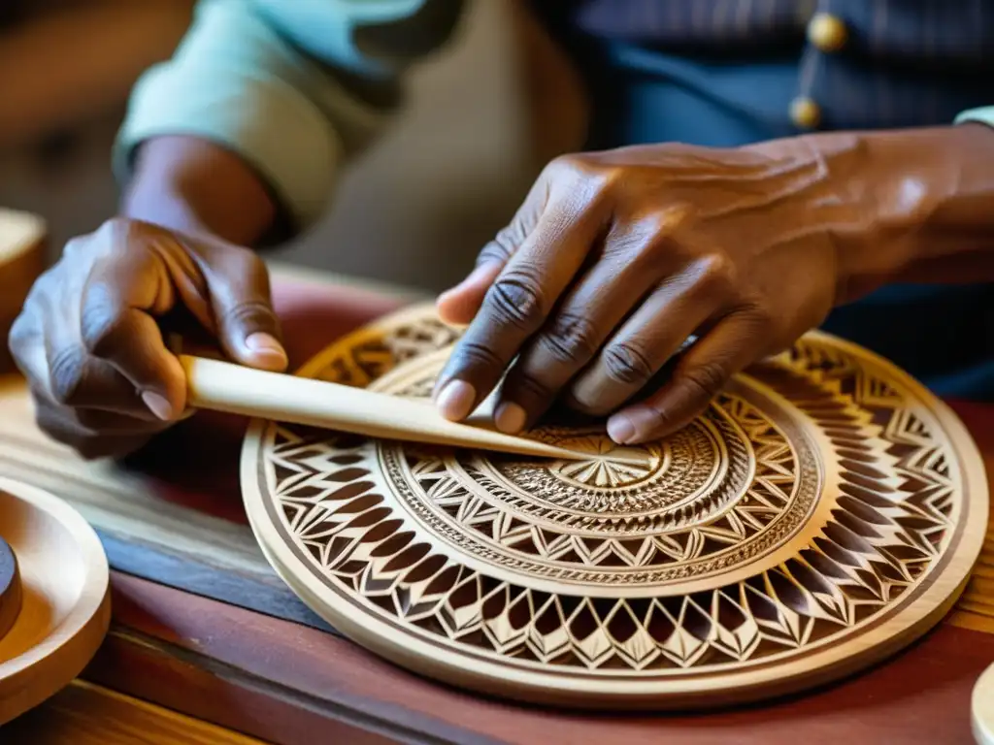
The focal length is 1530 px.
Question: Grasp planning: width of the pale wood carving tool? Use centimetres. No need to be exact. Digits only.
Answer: 2

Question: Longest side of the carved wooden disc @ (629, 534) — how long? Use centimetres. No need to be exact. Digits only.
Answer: 29

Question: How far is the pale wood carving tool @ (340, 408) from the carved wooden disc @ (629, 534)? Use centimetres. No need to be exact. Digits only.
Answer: 14

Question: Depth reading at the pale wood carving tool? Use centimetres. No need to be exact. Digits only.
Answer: 65

